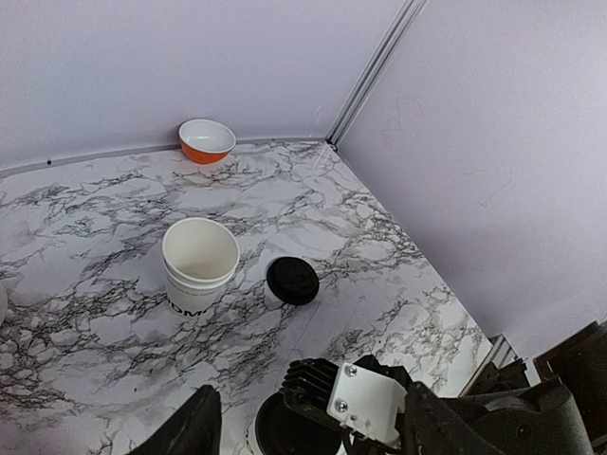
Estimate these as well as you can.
Query: Which side should I shove the marble from, right or left, so it slides out of the frame across the closer side edge?
a: right
b: left
Result: a
Query: If the robot exchanged the positions of the cup and the marble, would the cup appear on the right or left of the marble?
a: left
b: right
Result: a
Query: Panning which way, right or left, would be a mistake if you want the cup centred in the shot?
a: right
b: left
Result: a
Query: For a loop over y counting down from height-1 in top-left-origin pixel coordinates, which is reached first, the black lid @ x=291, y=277 or the marble?
a: the marble
b: the black lid
Result: a
